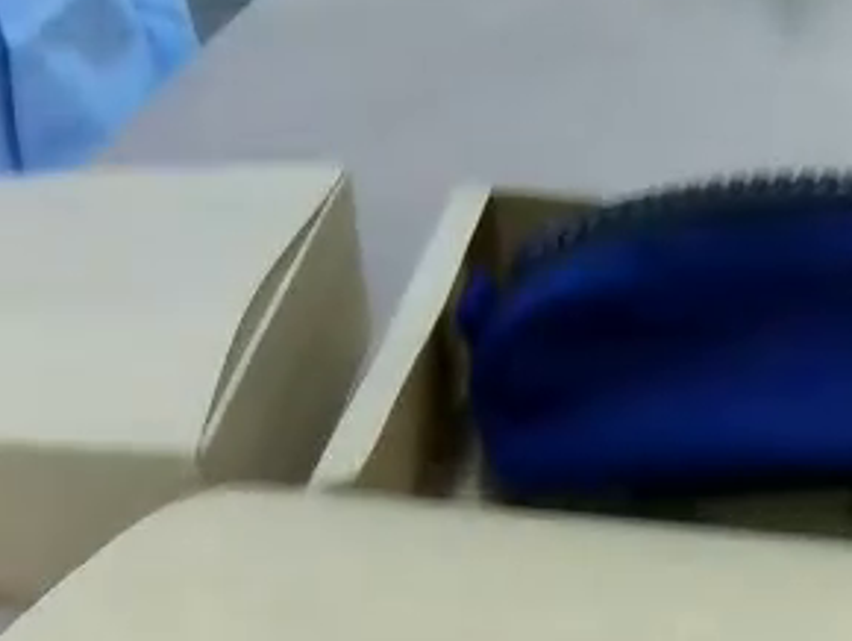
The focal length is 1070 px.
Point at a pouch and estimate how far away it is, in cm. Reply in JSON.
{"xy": [759, 348], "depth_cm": 35.0}
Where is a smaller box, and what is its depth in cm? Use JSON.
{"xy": [24, 380], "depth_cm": 33.6}
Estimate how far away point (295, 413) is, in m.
0.40
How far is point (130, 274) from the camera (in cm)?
37.9
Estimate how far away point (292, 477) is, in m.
0.40
